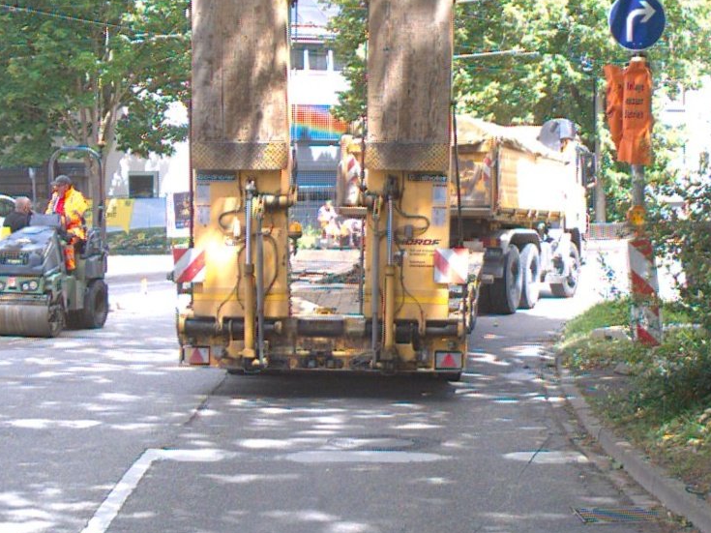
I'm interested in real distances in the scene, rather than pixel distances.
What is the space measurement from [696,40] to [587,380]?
4971cm

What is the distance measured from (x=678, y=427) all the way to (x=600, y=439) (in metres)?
1.06

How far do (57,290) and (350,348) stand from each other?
710 centimetres

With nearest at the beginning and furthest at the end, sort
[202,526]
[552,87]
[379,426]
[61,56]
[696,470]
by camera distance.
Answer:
[202,526], [696,470], [379,426], [61,56], [552,87]

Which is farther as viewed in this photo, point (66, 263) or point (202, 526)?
point (66, 263)

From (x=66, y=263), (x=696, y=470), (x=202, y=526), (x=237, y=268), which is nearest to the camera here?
(x=202, y=526)

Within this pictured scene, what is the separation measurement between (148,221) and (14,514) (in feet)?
149

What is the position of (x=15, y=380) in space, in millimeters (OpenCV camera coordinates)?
(-3273, 1043, 15031)

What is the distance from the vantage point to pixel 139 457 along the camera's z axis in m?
10.3

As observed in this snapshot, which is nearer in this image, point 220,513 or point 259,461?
point 220,513

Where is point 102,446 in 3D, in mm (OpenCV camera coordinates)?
(-1735, 1171, 10716)

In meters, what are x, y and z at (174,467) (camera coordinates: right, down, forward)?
(-1.14, 1.21, 9.88)

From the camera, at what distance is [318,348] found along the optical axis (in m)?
13.4

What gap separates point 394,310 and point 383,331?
0.20 meters

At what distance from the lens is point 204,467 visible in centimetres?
986

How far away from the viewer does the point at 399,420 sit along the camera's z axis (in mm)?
12303

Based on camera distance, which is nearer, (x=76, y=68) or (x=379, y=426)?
(x=379, y=426)

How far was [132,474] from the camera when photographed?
9.57 m

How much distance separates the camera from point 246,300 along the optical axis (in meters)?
13.1

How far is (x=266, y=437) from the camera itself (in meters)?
11.3

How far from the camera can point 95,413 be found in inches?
496

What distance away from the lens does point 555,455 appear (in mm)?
10464

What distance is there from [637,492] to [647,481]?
220 mm
